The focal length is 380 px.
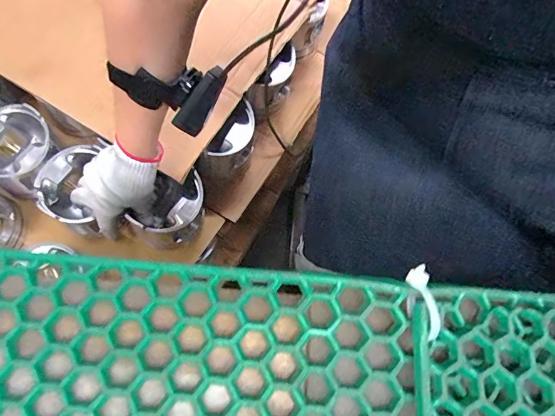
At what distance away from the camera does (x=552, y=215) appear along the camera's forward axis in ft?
1.112

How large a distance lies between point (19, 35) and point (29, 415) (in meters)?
0.623

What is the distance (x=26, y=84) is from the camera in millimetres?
525

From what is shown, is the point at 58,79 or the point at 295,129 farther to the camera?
the point at 295,129

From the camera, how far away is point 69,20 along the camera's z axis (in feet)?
1.870

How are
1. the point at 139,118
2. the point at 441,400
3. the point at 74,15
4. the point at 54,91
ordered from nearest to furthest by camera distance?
the point at 441,400 < the point at 139,118 < the point at 54,91 < the point at 74,15

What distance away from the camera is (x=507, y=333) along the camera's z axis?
0.129 metres

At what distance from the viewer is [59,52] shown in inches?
21.71

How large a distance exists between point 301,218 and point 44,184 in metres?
0.508

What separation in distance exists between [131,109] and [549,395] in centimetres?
40.5

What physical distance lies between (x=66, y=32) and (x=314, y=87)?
0.404 m

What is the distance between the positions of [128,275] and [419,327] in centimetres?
9.7

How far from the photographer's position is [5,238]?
52.0cm

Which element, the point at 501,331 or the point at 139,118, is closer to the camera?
the point at 501,331

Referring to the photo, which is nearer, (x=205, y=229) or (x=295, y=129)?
(x=205, y=229)

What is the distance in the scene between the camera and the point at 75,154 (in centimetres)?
53.1

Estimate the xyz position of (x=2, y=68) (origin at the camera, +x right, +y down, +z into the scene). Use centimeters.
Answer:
(-39.4, -19.8, 53.8)

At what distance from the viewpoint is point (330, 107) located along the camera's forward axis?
41.7 cm

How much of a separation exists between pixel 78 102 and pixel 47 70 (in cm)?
6.0

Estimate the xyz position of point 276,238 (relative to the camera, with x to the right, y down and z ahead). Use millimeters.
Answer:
(-5, 68, 844)

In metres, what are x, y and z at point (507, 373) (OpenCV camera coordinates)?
(0.073, 0.053, 0.125)

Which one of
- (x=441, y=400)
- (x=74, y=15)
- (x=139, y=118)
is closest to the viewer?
(x=441, y=400)

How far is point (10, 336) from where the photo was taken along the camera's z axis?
0.371 feet
